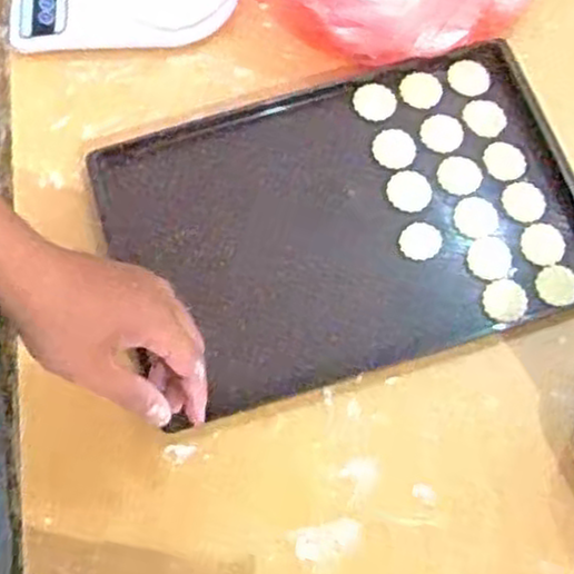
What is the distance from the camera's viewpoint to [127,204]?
26.88 inches

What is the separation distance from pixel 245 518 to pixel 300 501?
0.042m

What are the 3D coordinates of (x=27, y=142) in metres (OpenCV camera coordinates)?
(-0.215, -0.119, 0.688)

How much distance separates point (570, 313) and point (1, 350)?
0.439 meters

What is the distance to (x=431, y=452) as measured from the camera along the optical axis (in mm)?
635

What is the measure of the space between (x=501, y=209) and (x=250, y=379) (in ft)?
0.811

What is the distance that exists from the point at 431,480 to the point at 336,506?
72 mm

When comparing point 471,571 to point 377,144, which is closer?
point 471,571

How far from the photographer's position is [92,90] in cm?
70.3

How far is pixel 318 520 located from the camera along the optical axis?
616mm

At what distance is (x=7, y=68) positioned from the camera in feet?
2.317

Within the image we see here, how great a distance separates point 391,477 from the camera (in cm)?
63.0

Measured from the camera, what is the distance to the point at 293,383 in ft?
2.133

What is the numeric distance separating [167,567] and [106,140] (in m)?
0.339

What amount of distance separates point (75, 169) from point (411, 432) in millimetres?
339

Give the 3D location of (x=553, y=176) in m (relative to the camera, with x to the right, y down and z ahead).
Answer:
(0.221, -0.092, 0.711)

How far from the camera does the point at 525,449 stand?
63.8 cm

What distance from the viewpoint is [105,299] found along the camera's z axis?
19.08 inches

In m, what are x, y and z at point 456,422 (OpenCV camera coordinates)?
(0.126, 0.101, 0.641)

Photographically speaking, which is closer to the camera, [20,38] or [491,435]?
[491,435]

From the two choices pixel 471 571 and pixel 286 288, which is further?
pixel 286 288
